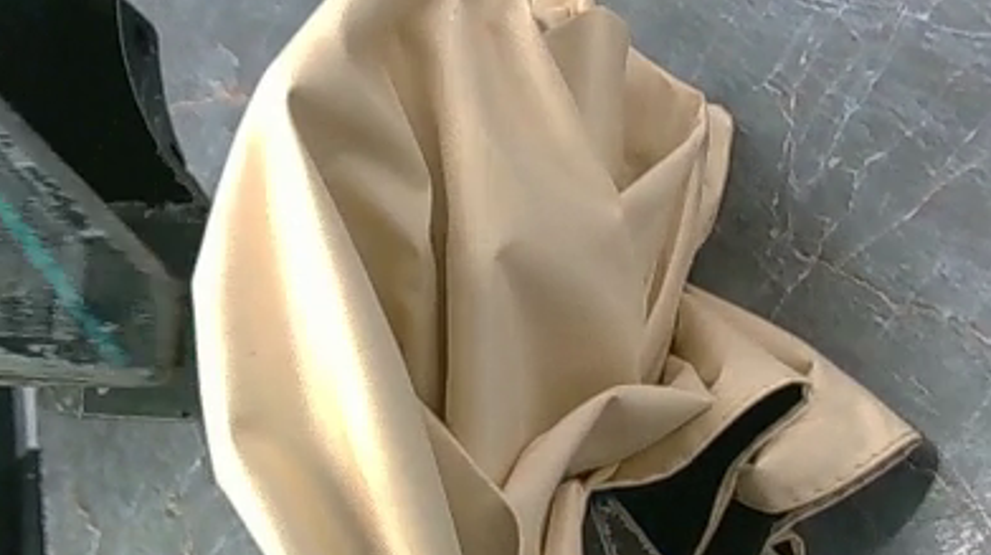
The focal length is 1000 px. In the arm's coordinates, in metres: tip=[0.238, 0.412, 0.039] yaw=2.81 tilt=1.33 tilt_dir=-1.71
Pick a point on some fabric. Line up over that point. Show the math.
Fabric: pixel (454, 328)
Going straight down, the gripper lands at: (606, 543)
Error right in the picture: about 0.026 m (as if seen from straight overhead; perspective puts the point's pixel left of the landing spot)
Error up in the picture: about 0.007 m
Picture right, in the arm's axes = (cos(yaw), sin(yaw)) = (cos(2.81), sin(2.81)) = (-0.946, 0.326)
Picture up, in the arm's axes = (-sin(yaw), cos(yaw)) = (-0.326, -0.946)
Move = error right * picture right + error up * picture up = 0.026 * (-0.946, 0.326) + 0.007 * (-0.326, -0.946) = (-0.027, 0.002) m
Goal = tip + move = (0.238, 0.412) + (-0.027, 0.002) = (0.211, 0.414) m
Length of the move = sqrt((-0.027)^2 + 0.002^2) = 0.027 m
Lined up to begin with (within 0.02 m)? 0.027 >= 0.02, so no
